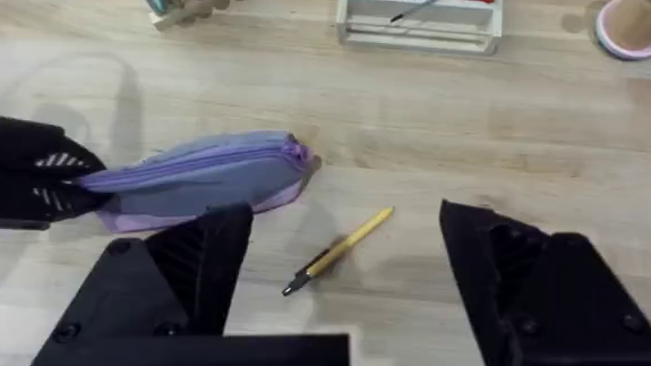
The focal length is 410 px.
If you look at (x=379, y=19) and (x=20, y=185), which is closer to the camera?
(x=20, y=185)

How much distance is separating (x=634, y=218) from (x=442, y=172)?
0.21 m

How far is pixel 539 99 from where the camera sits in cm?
46.8

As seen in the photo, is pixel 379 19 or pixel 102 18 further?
pixel 102 18

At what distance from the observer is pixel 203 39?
515mm

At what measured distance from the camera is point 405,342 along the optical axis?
41.6 cm

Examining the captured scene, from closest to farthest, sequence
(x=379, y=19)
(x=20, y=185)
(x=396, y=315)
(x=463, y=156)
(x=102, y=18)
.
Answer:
(x=20, y=185) → (x=396, y=315) → (x=463, y=156) → (x=379, y=19) → (x=102, y=18)

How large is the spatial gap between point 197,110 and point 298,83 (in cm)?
12.2

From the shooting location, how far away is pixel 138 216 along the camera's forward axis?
0.43m

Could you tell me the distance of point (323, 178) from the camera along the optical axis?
1.518 ft

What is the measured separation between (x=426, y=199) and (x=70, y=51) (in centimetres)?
46.6

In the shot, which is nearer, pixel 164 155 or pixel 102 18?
pixel 164 155

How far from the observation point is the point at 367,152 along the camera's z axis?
1.530 feet

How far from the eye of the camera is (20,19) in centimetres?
53.8

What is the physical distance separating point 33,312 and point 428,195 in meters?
0.44

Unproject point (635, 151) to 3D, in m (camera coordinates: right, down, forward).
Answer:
(0.346, -0.035, 0.447)

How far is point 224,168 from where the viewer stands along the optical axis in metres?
0.38

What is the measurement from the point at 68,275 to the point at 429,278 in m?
0.39

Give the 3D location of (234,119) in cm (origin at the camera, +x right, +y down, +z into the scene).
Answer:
(-10.5, -7.4, 48.7)

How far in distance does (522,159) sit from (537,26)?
17.1 cm

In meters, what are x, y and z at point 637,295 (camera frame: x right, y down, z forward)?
(0.321, 0.115, 0.411)

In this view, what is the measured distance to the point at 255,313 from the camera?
434 mm

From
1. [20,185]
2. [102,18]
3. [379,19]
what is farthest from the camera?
[102,18]
